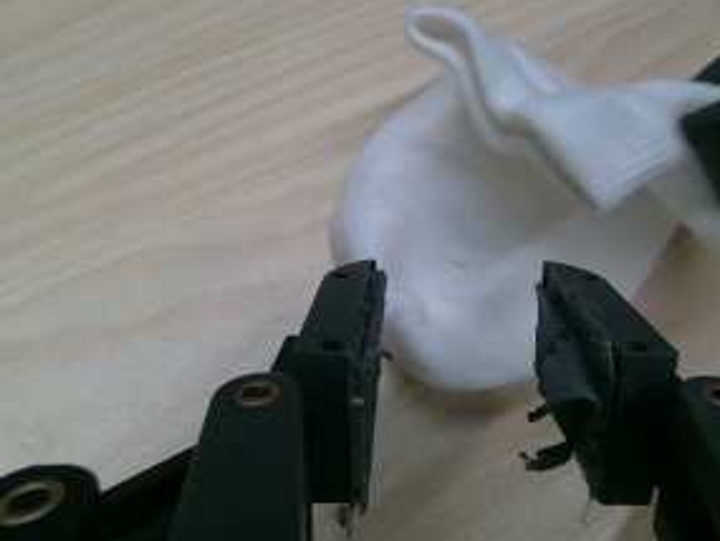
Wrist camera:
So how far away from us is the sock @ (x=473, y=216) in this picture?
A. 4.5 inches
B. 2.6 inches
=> A
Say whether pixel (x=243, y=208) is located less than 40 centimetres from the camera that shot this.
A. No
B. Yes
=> B
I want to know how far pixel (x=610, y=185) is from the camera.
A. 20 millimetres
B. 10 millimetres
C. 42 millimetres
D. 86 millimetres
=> D
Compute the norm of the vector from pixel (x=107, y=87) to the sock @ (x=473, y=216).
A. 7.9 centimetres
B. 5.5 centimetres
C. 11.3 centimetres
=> C
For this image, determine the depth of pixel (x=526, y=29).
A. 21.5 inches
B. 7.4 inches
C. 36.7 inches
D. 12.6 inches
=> B
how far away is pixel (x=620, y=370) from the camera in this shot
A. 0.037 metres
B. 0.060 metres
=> B
